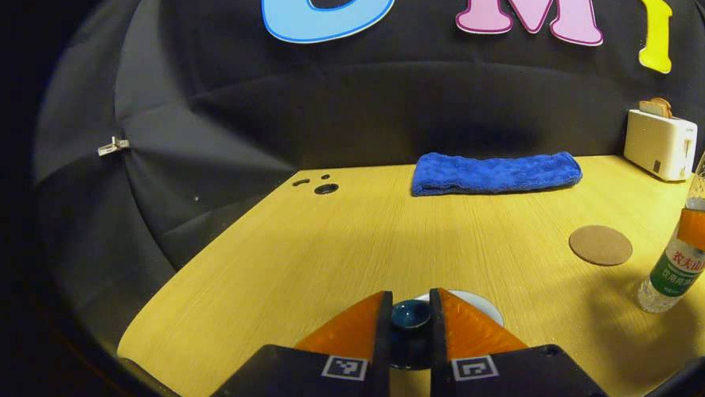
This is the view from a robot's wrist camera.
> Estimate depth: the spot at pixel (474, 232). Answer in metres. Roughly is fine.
roughly 0.31m
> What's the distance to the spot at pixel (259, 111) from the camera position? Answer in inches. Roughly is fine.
roughly 22in
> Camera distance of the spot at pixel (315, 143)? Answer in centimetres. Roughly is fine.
roughly 61cm
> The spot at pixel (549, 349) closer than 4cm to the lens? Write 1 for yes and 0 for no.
0
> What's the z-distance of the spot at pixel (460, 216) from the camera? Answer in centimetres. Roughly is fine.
roughly 36cm
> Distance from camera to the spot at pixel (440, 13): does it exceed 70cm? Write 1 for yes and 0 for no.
0
